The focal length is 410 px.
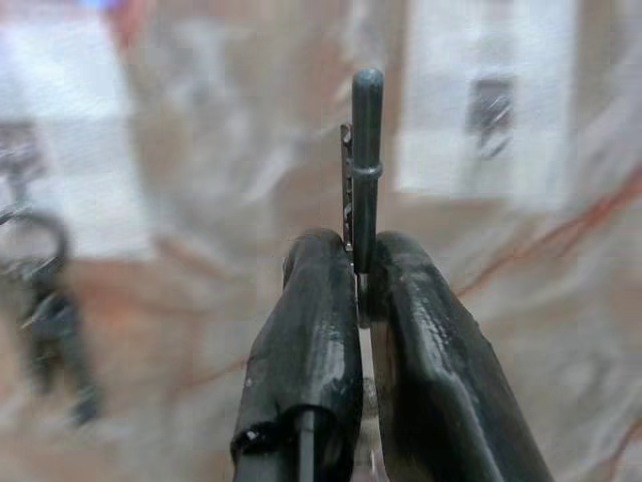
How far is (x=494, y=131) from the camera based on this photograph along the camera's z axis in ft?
0.568

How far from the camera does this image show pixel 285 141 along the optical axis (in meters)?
0.155

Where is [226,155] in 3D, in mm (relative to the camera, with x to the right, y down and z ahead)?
(-37, -31, 152)

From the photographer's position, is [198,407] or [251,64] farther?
[198,407]

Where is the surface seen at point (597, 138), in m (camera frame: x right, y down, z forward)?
(0.128, -0.047, 0.189)

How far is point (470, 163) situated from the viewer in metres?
0.176

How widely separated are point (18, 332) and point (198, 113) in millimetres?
104

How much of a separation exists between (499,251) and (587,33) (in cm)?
10.0

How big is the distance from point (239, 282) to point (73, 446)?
10.0 centimetres

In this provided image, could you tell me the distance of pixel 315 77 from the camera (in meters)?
0.153

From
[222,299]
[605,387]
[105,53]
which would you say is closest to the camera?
[105,53]

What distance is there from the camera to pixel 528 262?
0.205m

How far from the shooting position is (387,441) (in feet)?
0.224

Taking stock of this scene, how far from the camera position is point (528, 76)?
0.555 ft

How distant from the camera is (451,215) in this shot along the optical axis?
0.599 feet

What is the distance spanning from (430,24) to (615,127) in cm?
10.7

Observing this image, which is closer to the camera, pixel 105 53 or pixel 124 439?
pixel 105 53

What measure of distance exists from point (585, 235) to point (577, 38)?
96mm

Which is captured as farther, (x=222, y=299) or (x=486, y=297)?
(x=486, y=297)

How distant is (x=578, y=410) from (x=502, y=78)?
217 millimetres

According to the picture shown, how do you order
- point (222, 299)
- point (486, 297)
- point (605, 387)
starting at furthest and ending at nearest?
1. point (605, 387)
2. point (486, 297)
3. point (222, 299)

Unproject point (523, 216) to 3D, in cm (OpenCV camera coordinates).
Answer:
(9.5, -1.0, 19.4)

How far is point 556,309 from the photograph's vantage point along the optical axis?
0.727 ft
